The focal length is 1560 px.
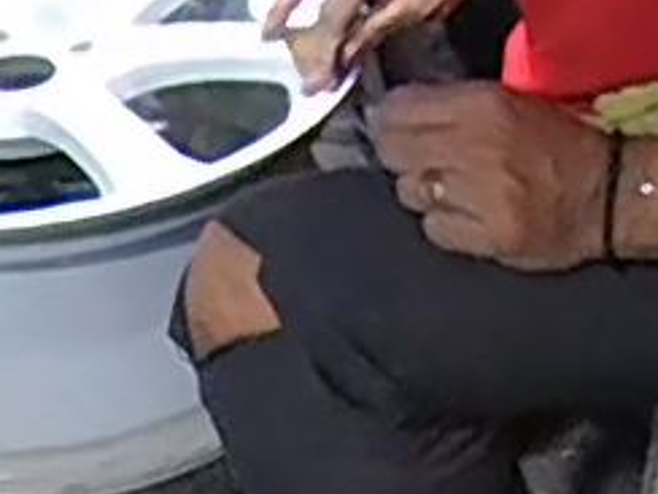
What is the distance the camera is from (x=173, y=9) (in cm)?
115.6

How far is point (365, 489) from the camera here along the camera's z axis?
31.91 inches

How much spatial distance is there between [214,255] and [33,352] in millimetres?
281

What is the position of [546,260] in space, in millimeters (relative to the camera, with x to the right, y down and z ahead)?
(102, 6, 727)

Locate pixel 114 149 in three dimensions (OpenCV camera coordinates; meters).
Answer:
(-0.127, -0.058, 0.923)

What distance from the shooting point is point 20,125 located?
3.193 ft

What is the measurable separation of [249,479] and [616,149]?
0.255m

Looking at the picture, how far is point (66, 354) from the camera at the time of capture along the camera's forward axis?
95.7cm

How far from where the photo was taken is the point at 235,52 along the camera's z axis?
1.012 m

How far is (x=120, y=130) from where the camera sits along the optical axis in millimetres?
938

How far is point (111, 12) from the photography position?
3.714 ft

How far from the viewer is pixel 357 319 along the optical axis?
793 millimetres

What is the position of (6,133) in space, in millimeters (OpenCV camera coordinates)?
(-201, -71, 973)

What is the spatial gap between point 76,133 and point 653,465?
17.30 inches

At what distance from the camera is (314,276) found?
0.775 m
